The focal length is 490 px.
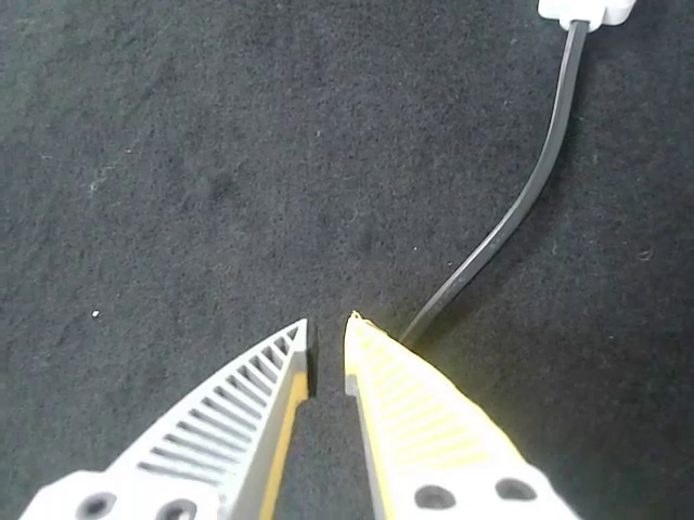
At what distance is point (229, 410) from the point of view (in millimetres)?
95

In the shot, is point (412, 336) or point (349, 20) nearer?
point (412, 336)

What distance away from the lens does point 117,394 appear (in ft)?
0.56

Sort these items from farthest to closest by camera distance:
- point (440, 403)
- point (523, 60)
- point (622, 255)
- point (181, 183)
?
1. point (181, 183)
2. point (523, 60)
3. point (622, 255)
4. point (440, 403)

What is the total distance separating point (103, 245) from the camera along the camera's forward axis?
0.618ft

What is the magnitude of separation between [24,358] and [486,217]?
0.571ft

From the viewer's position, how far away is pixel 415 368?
105 millimetres

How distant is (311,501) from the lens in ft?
0.49

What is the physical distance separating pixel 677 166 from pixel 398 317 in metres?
0.09

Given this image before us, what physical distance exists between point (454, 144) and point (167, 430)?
12.3 cm

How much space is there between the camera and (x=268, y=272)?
0.17 meters

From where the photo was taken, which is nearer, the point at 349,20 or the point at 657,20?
the point at 657,20

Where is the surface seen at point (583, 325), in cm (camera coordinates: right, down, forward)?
(7.1, 2.1, 14.2)

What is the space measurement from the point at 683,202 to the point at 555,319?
51mm

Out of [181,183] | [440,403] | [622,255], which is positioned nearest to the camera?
[440,403]

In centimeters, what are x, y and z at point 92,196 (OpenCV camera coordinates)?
(-9.6, -2.3, 19.5)

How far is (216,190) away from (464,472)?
137mm

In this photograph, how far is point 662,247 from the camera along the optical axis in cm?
14.2

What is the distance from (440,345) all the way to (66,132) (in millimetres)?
173

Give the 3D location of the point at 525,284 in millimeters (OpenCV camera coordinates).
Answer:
(57, 9, 149)

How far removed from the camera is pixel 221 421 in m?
0.09

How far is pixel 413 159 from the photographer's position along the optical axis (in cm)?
16.7
